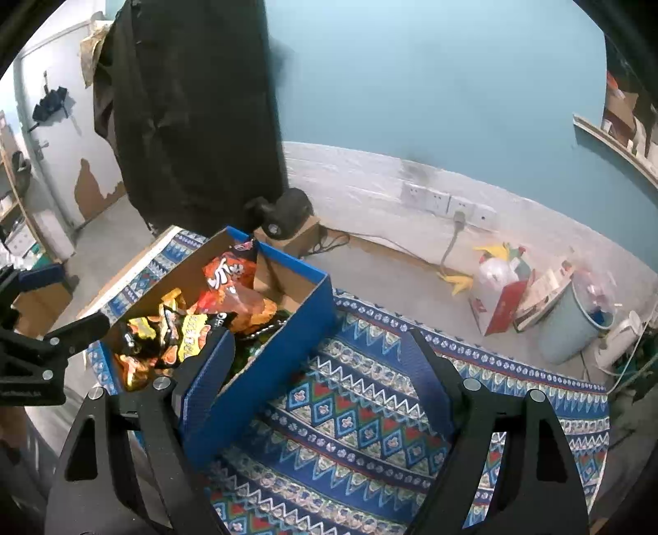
the depth at point (118, 305) (inches)? Round it.
Answer: 18
Checking: how far is the cloth at pixel (350, 411) from my camera right now (inches)? Round it.
Answer: 12
How far from the camera would you say point (140, 229) is (inches)? Round it.
Answer: 55
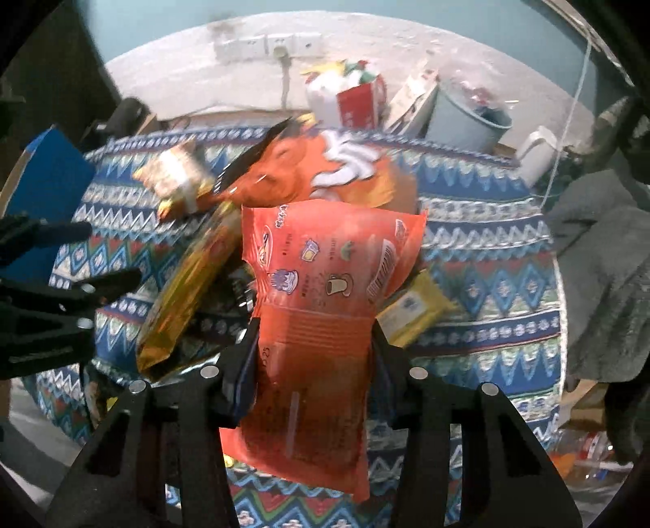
the depth at the big orange chip bag at pixel (325, 171) (inches)? Round it.
Answer: 6
Checking: how far is the flat red-orange snack bag at pixel (325, 293) from my camera right now (inches)? Round it.
Answer: 4
How far from the camera would you say point (473, 384) is (inches)? Round it.
Answer: 7
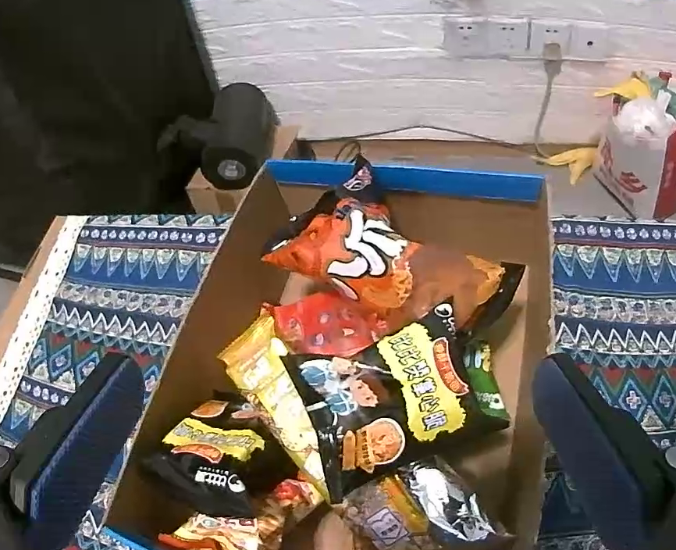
the depth at the orange bag at pixel (346, 246) (inches)? Round it.
Answer: 12
Checking: how far is the black bag at pixel (205, 460) from my camera right now (inches)? Round it.
Answer: 10
How far from the camera would you say the red-and-white bag at pixel (642, 159) is (inches)? Round it.
Answer: 28
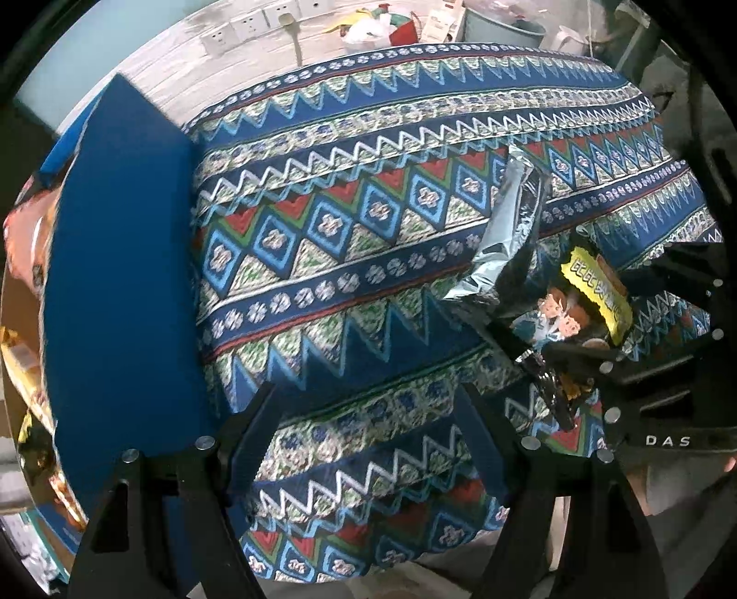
the depth at point (457, 491) (inches)? Round it.
Answer: 5
Checking: how far is the bag at pixel (571, 314) from my camera right now (inches)? Round it.
Answer: 4
How far from the camera would you say point (438, 151) is (inches)? Round it.
Answer: 7
